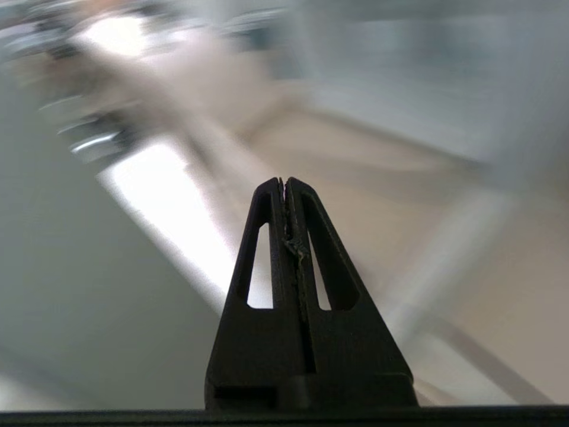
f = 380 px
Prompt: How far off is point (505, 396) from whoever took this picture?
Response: 334 millimeters.

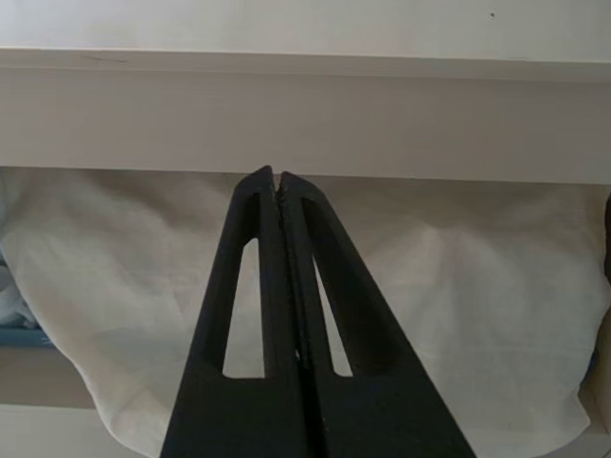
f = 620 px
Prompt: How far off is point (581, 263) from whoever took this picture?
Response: 729 millimeters.

